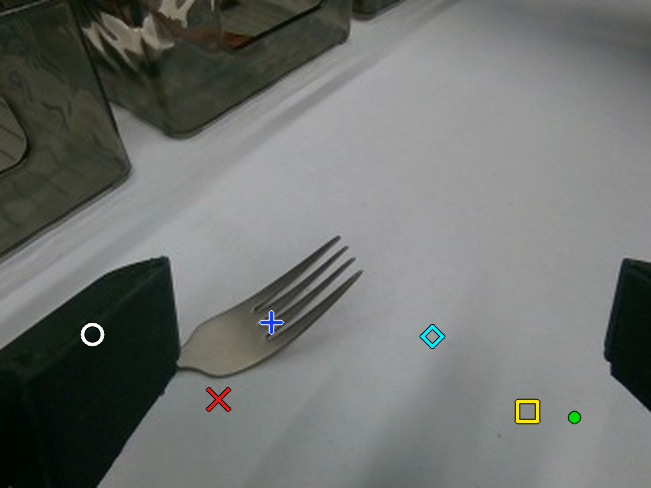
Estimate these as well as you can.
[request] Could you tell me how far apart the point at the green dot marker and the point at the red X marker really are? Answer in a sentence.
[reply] Going straight from the point at the green dot marker to the point at the red X marker covers 11.4 centimetres.
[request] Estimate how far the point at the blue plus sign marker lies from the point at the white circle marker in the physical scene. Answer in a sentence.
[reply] The segment joining the point at the white circle marker and the point at the blue plus sign marker has a length of 9.2 centimetres.
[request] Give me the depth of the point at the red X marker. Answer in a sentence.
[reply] The point at the red X marker has a depth from the camera of 13.8 centimetres.
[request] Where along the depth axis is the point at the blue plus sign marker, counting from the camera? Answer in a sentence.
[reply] The camera depth at the point at the blue plus sign marker is 15.5 centimetres.
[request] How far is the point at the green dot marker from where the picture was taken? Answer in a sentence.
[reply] The distance between the camera and the point at the green dot marker comes out to 13.9 centimetres.
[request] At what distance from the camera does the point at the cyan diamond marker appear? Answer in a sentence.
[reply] Along the camera's viewing axis, the point at the cyan diamond marker is 15.5 centimetres out.
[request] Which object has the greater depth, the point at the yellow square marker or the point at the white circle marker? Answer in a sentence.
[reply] Of the point at the yellow square marker and the point at the white circle marker, the one sitting further away is the point at the yellow square marker.
